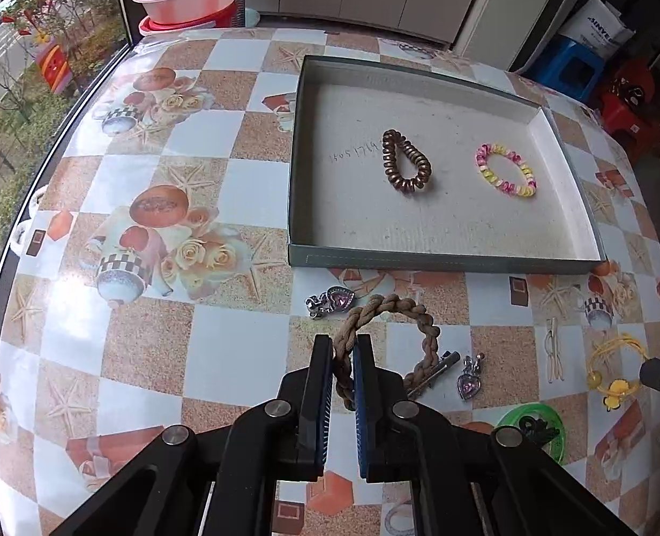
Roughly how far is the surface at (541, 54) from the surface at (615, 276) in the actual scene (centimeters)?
Straight line: 154.9 centimeters.
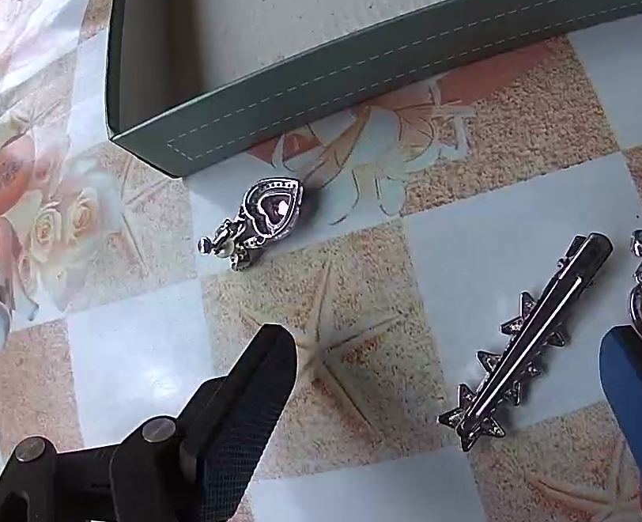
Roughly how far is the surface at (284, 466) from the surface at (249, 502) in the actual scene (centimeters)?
Straight line: 1.8 centimeters.
